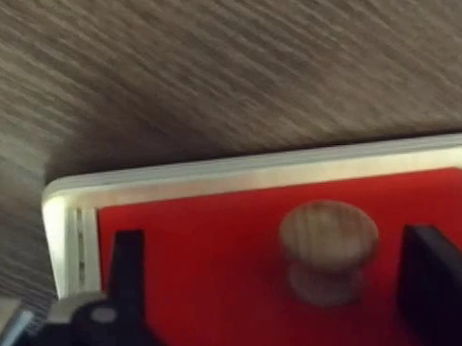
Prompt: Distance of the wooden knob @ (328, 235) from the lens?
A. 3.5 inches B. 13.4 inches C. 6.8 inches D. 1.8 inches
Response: C

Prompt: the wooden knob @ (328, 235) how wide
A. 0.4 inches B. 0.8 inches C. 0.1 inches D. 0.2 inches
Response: B

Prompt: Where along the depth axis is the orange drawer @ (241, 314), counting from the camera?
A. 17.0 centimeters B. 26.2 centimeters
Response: A

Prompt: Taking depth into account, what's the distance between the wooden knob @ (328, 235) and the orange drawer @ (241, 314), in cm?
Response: 2.9 centimeters

